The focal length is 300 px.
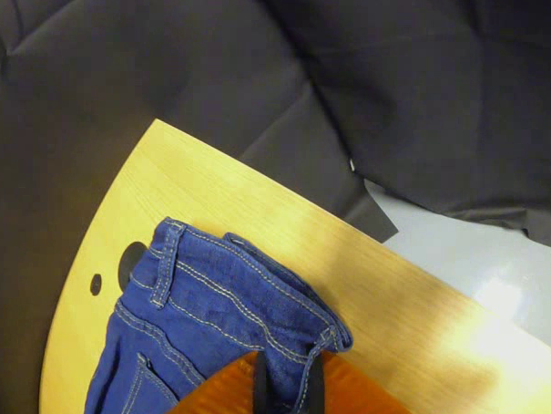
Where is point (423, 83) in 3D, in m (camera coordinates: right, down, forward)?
(0.222, -0.219, 0.367)

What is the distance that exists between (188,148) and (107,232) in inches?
5.72

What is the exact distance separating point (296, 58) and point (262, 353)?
50.5cm

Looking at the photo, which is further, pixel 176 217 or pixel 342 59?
pixel 342 59

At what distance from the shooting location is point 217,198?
21.1cm

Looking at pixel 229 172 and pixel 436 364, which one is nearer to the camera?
pixel 436 364

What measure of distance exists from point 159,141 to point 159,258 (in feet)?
0.557

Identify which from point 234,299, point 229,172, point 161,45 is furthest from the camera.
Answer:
point 161,45

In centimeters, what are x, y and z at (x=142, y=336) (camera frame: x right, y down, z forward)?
(-8.9, 9.5, 16.0)

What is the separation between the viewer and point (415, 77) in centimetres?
36.3

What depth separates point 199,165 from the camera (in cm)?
23.5

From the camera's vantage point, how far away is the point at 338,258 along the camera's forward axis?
0.151 m

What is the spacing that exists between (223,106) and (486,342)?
447 millimetres

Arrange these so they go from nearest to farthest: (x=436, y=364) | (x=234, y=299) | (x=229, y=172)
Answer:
(x=436, y=364) → (x=234, y=299) → (x=229, y=172)

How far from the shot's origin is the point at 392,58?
35.0cm

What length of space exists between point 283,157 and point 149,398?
0.502m

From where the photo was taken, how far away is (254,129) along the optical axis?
48.6cm

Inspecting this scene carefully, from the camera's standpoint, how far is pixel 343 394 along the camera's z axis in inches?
3.29

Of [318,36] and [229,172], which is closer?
[229,172]

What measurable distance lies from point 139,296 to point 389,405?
0.549 feet

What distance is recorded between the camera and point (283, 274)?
0.487ft

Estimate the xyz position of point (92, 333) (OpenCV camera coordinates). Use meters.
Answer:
(-0.204, 0.152, 0.247)

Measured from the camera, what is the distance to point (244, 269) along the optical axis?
153mm
